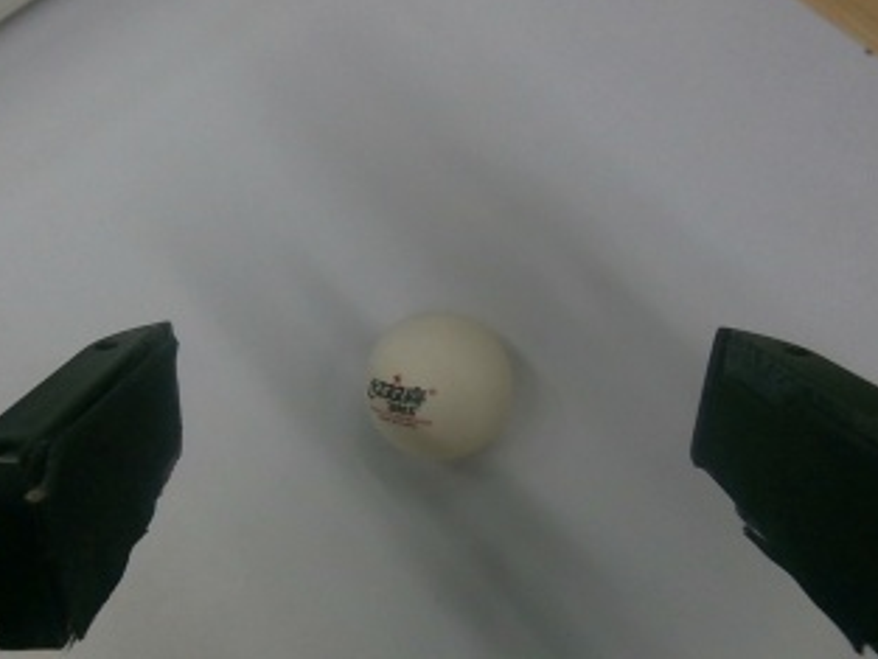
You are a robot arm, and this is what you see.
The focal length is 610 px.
Operator: From this photo, how wide is the ping-pong ball? Roughly is fine. Tell me briefly.
Robot: Looks like 4 cm.
Operator: What's the distance from my viewpoint to the ping-pong ball? Roughly is fine. Tell me briefly.
Robot: 15 cm, roughly.
